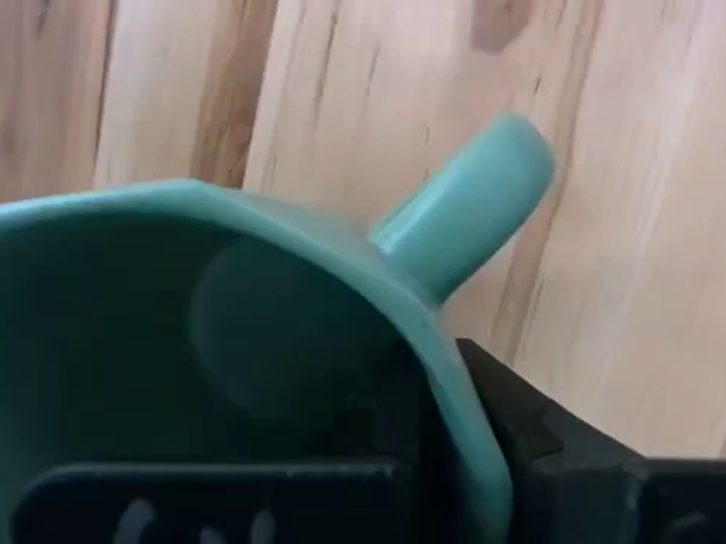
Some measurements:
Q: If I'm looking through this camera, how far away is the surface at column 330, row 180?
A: around 0.152 m
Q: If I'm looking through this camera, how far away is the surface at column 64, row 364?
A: around 0.110 m
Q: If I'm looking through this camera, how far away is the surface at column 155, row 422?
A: around 0.129 m
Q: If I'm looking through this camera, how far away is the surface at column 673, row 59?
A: around 0.145 m
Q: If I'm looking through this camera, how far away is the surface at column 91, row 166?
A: around 0.152 m
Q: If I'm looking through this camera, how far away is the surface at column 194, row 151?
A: around 0.151 m
